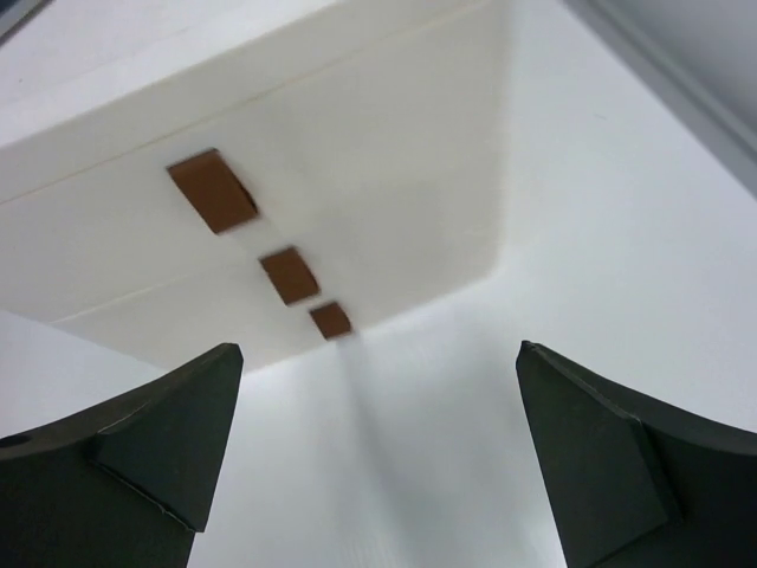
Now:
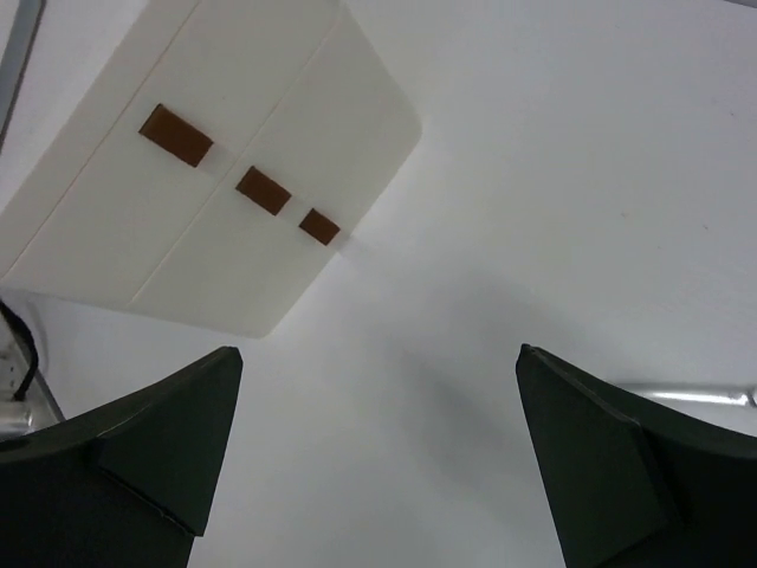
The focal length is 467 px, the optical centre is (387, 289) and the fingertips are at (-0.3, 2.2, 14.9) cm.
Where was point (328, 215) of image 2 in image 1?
[345, 310]
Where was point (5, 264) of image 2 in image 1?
out of view
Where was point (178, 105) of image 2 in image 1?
[237, 158]
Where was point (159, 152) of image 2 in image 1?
[179, 199]
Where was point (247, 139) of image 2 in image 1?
[300, 219]
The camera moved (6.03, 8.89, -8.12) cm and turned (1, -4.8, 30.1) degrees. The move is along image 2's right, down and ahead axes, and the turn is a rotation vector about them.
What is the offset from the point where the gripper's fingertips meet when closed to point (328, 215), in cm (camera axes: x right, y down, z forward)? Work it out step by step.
Match in image 1: (345, 310)
Lens distortion: small
Without the rotation = (345, 310) rotated by (-1, 4.8, -30.1) degrees = (401, 326)
Shift in y = 326 − 215 = 111 px
Pixels from centre = 326 − 289 = 37 px
Depth = (focal length × move down − pixels from centre × move ahead) / shift = (467 × 8.89 − 37 × (-8.12)) / 111 = (4151.63 − (-300.44)) / 111 = 4452.07 / 111 = 40.1 cm
Right of the camera = (x − centre x) × depth / focal length = (328 − 387) × 40.1 / 467 = -5.1 cm
Down from the camera = (y − centre y) × depth / focal length = (215 − 289) × 40.1 / 467 = -6.4 cm
Offset = (right, down, depth) − fingertips = (-5.1, -6.4, 40.1) − (-0.3, 2.2, 14.9) = (-4.8, -8.6, 25.2) cm
Would the fingertips close on that exact spot? no
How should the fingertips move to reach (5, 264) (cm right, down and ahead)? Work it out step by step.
Match in image 1: out of view, so can't triangulate
Estimated depth ≈ 25.6 cm
Right of the camera ≈ -21.3 cm
Down from the camera ≈ -1.4 cm
Offset = (right, down, depth) − fingertips = (-21.3, -1.4, 25.6) − (-0.3, 2.2, 14.9) = (-21.0, -3.6, 10.7) cm
Would the fingertips close on that exact spot? no
